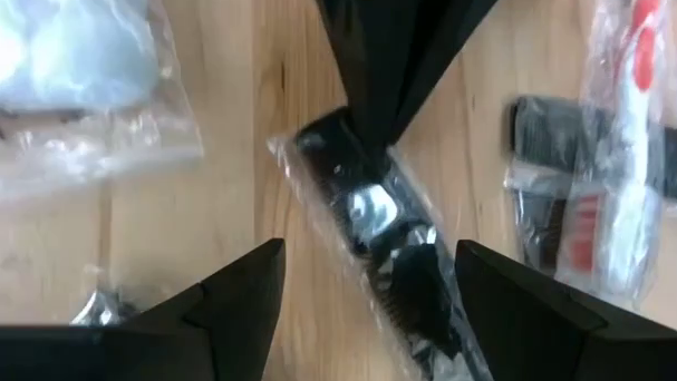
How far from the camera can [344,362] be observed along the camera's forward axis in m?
0.112

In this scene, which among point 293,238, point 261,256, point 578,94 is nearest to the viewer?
point 261,256

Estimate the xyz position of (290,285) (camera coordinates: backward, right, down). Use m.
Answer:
(-0.113, -0.015, 0.030)

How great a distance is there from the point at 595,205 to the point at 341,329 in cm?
9.5

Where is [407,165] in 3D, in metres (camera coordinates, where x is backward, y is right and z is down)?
(-0.124, 0.024, -0.009)

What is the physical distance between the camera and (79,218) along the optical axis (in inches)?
4.16

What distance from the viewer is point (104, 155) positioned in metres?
0.108

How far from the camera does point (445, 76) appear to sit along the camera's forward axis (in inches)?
5.14

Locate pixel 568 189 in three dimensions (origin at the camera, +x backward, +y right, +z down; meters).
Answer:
(-0.127, 0.081, 0.000)

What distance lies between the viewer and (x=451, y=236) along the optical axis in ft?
0.403

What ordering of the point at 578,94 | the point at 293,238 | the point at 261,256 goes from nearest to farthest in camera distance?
the point at 261,256
the point at 293,238
the point at 578,94

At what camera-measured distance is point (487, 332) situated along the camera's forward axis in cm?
8.8

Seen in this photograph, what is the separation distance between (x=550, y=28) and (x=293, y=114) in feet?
0.347

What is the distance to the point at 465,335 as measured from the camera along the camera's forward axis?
4.65 inches

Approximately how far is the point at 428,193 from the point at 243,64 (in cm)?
7.6

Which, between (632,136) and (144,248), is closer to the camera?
(144,248)

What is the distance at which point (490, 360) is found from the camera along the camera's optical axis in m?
0.087

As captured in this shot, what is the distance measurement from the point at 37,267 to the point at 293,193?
76mm

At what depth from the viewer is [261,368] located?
0.086 metres

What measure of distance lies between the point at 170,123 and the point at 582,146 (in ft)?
0.465

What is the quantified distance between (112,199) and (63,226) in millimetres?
15

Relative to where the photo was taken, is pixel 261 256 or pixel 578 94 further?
pixel 578 94
